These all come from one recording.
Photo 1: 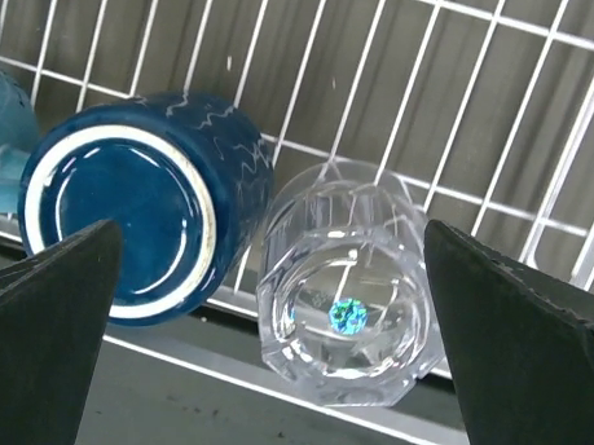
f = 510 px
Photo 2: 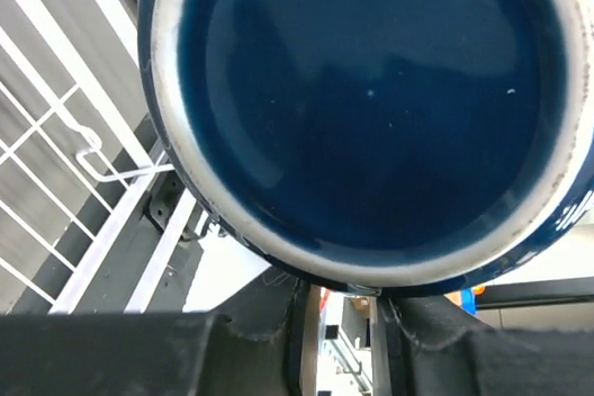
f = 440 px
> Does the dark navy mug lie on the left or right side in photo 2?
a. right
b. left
a
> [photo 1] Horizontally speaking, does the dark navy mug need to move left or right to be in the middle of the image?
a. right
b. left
a
